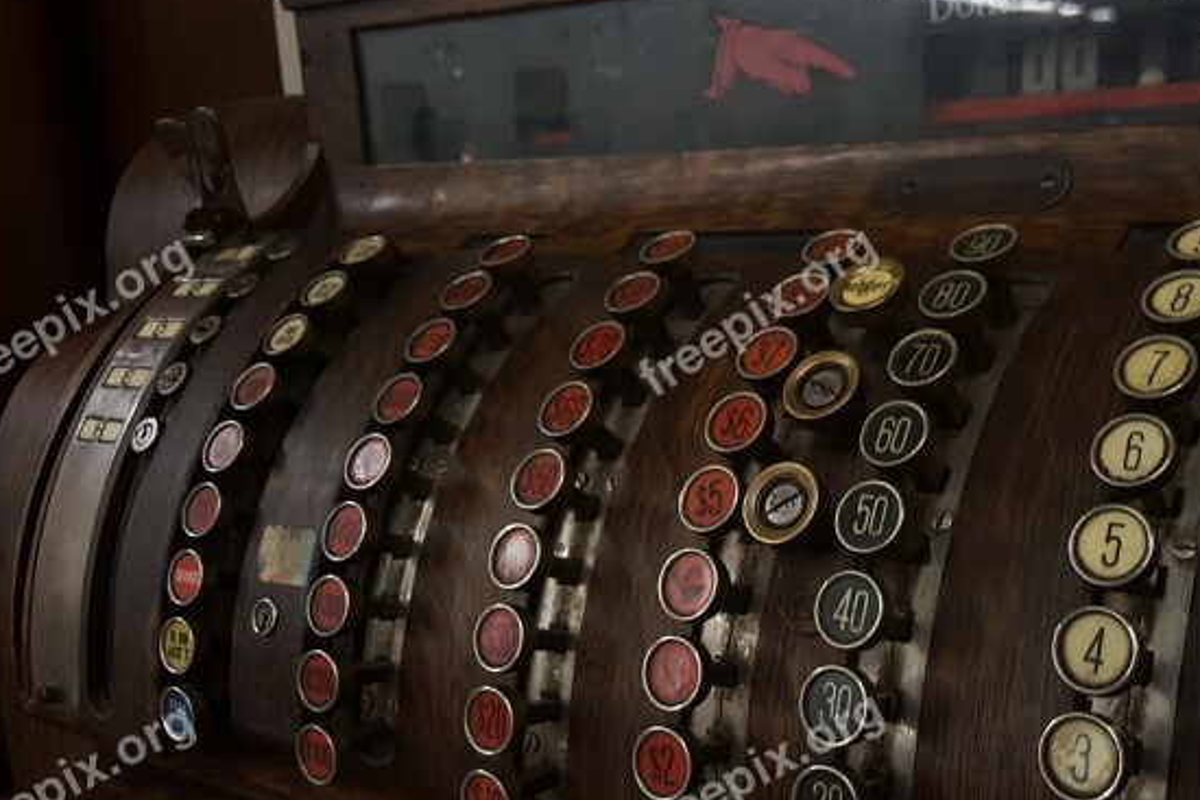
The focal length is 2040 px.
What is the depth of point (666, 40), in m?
0.78
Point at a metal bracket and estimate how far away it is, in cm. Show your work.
Location: (206, 173)
Edge pixels: (190, 114), (228, 234)
Apparent size = √((228 − 190)² + (234 − 114)²) = 126 px
Physical size ≈ 5.5 cm
Depth = focal length × physical size / apparent size = 2040 × 5.5 / 126 = 89.0 cm
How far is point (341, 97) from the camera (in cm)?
87.4
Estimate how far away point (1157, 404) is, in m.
0.59
